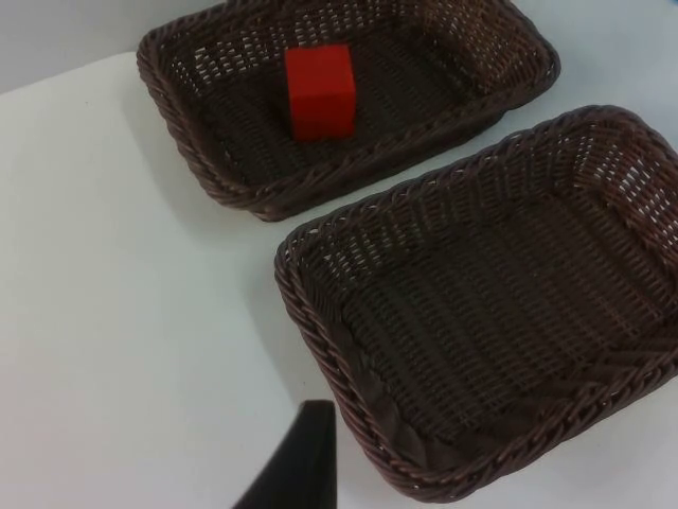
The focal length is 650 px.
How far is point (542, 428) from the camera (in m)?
0.36
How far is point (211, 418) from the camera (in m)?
0.43
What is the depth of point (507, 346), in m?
0.44
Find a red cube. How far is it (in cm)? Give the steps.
Position in the image: (320, 89)
Endpoints: (317, 47), (327, 136)
Size in the image = √((327 - 317)² + (136 - 47)²) = 90 px
True size ≈ 6.7 cm
Distance = focal length × true size / size in the image = 650 × 6.7 / 90 = 48.4 cm
